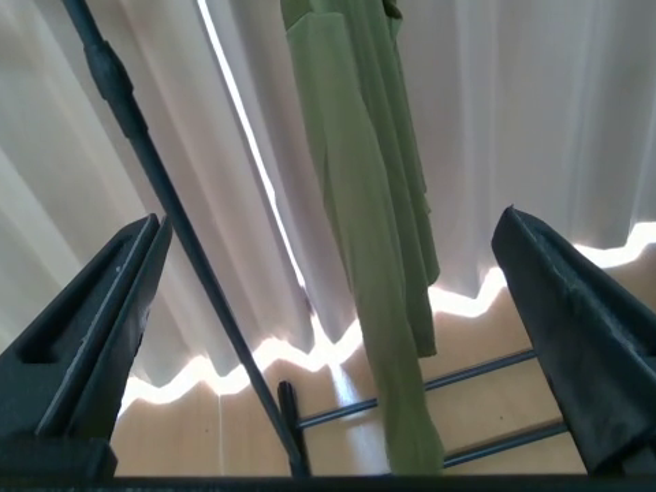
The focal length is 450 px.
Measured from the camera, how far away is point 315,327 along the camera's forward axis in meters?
1.106

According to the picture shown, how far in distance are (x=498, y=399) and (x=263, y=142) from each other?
71.7 centimetres

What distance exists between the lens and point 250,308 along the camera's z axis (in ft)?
3.375

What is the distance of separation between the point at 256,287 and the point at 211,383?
34.0 centimetres

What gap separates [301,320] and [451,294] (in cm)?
37.0

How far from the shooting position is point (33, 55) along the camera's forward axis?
2.169 feet

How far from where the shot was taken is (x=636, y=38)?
0.796 m

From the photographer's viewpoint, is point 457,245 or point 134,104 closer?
point 134,104

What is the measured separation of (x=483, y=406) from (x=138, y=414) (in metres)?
0.849

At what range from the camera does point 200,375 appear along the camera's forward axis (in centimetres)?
114.4

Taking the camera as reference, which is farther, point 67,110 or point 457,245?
point 457,245

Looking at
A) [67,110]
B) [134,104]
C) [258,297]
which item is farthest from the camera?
[258,297]

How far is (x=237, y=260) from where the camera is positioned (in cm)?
94.0

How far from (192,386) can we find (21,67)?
32.51 inches

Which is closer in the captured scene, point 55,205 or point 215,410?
point 55,205

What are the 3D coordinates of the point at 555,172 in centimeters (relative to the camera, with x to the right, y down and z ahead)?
(45.9, -14.9, 93.3)

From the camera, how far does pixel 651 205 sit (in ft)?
3.306

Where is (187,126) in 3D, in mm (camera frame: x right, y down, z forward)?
(-249, -211, 769)

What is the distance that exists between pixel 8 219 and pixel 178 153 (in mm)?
345

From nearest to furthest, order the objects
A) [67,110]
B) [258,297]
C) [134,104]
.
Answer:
[134,104]
[67,110]
[258,297]

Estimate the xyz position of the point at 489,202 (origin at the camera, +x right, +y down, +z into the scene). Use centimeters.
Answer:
(33.5, -9.0, 95.3)

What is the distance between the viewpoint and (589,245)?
106.1 cm

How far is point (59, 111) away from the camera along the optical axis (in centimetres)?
71.5
